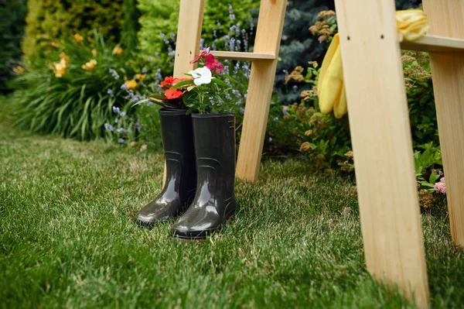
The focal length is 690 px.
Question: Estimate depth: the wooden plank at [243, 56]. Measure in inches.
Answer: approx. 75.7in

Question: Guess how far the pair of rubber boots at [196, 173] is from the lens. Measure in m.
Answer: approx. 1.794m

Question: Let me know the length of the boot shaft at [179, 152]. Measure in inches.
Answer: approx. 9.1in

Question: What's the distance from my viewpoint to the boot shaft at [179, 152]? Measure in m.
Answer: approx. 1.751m

